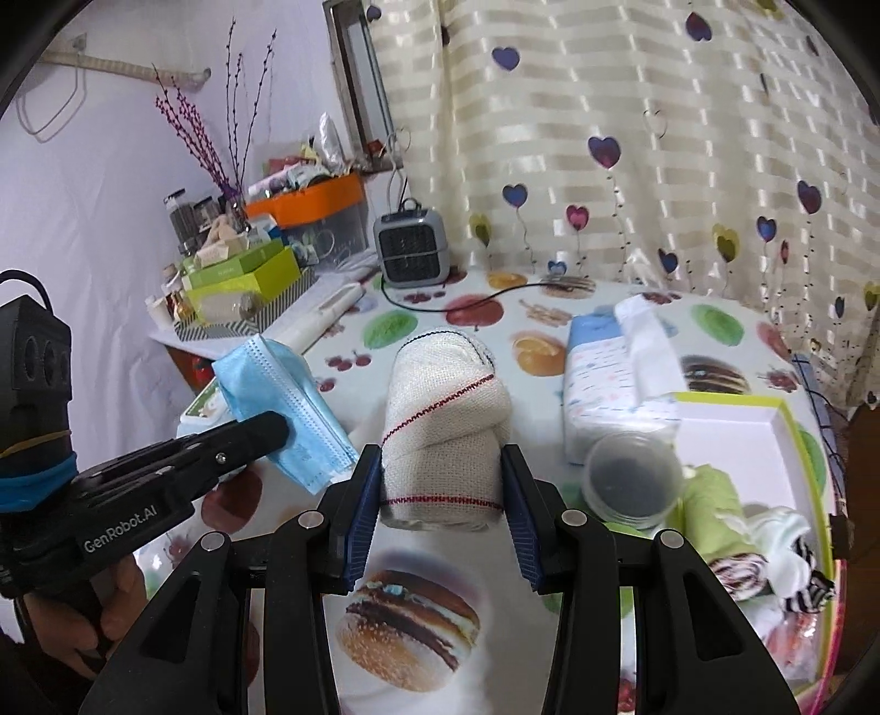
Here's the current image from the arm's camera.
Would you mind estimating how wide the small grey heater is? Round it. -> I'd put it at 12 cm.
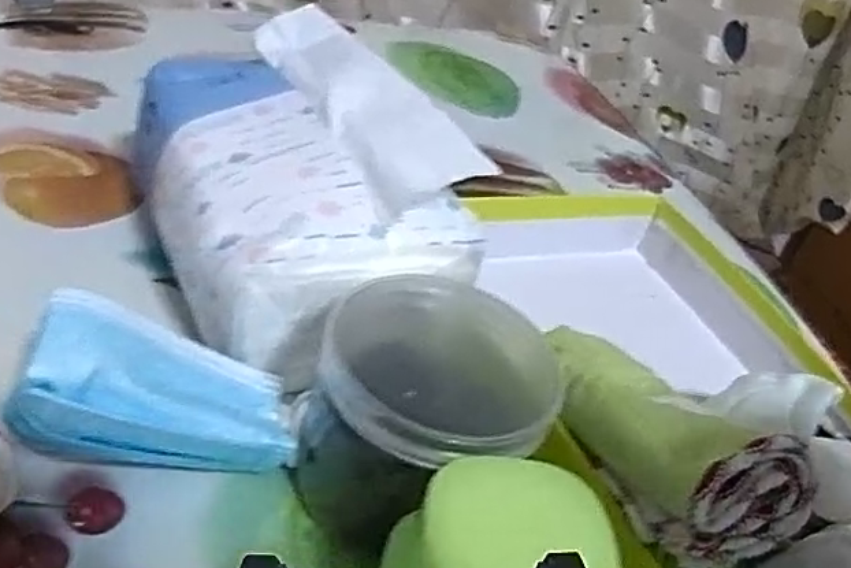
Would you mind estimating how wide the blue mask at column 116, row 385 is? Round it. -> I'd put it at 4 cm.
